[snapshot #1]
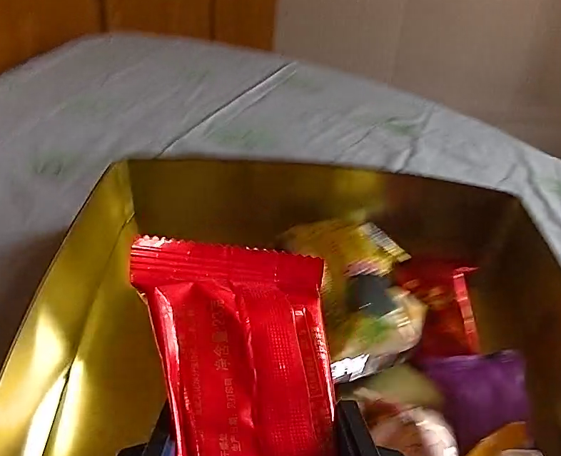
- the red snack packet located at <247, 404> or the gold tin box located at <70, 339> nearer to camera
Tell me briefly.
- Should be the red snack packet.
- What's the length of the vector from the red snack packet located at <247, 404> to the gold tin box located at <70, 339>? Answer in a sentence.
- The distance is about 14.2 centimeters.
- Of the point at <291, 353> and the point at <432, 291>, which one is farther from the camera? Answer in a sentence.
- The point at <432, 291> is deeper.
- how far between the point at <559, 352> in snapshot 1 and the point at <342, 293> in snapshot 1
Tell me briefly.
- About 13.7 centimeters, straight-line.
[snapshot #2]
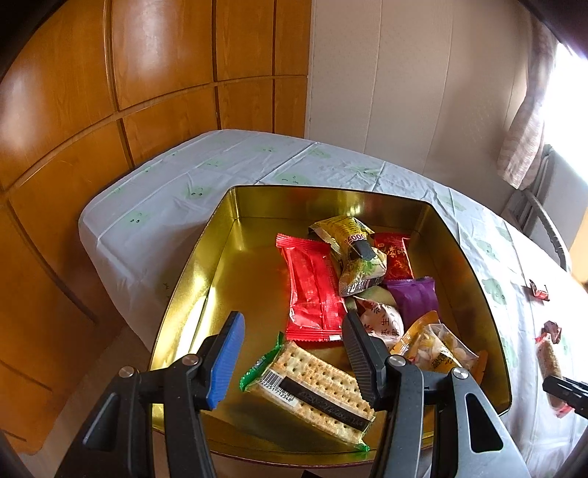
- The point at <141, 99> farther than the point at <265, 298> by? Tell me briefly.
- Around 21.6 centimeters, I think.
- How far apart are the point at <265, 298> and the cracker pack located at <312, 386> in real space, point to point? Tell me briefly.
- Just about 10.4 centimeters.
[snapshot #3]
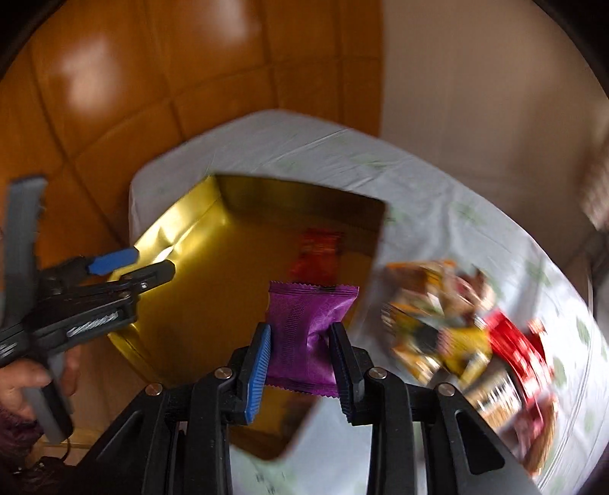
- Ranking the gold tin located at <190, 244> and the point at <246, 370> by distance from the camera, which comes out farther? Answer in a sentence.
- It would be the gold tin located at <190, 244>.
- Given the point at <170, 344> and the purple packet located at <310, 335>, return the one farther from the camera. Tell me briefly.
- The point at <170, 344>.
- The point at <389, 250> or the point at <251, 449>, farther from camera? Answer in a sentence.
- The farther one is the point at <389, 250>.
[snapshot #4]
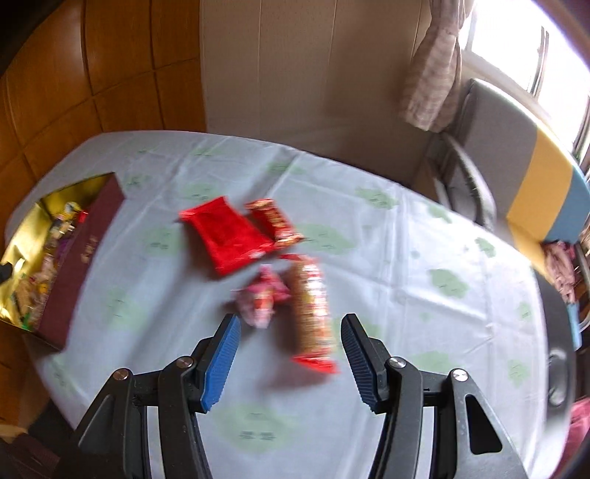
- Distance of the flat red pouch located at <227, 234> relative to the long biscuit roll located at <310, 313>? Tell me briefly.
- Around 12.2 centimeters, point to point.
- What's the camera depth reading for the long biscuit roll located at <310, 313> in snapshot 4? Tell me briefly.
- About 18.7 centimeters.
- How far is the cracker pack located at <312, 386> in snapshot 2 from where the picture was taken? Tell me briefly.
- Maybe 14.1 centimeters.
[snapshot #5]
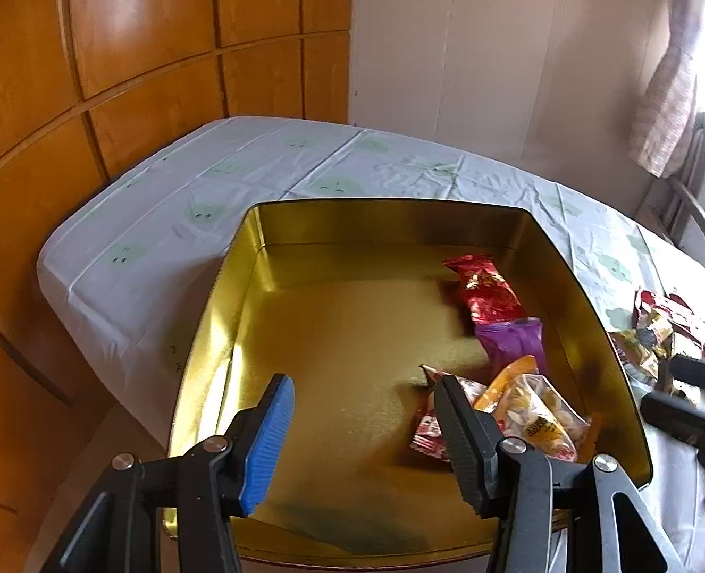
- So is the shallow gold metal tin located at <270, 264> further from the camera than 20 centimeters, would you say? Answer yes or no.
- yes
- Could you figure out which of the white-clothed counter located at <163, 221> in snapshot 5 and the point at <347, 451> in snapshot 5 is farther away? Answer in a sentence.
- The white-clothed counter located at <163, 221> in snapshot 5 is further.
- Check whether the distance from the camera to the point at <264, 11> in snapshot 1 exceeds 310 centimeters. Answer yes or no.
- no
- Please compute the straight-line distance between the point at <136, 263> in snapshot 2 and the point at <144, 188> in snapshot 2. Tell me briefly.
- ~23.4 centimeters
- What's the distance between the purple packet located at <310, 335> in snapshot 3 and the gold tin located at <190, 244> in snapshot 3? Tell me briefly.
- About 28.2 centimeters apart.
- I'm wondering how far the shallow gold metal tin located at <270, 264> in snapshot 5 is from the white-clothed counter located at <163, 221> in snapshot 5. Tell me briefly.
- 18.9 centimeters or so.
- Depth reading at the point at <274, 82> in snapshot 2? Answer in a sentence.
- The point at <274, 82> in snapshot 2 sits about 92.2 centimeters away.
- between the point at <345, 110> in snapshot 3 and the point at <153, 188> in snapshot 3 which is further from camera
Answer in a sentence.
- The point at <345, 110> in snapshot 3 is more distant.
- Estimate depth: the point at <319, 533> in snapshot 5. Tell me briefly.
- About 14.7 centimeters.
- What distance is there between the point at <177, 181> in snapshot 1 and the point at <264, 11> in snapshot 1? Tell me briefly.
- About 131.2 centimeters.
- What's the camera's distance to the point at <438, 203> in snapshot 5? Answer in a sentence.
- The camera is 29.7 centimeters from the point at <438, 203> in snapshot 5.
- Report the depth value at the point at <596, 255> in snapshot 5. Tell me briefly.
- Looks like 32.2 centimeters.
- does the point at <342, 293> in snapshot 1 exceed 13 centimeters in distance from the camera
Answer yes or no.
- yes
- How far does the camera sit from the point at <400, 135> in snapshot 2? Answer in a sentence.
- Its depth is about 112.3 centimeters.
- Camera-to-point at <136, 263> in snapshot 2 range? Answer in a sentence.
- I'd estimate 24.7 centimeters.
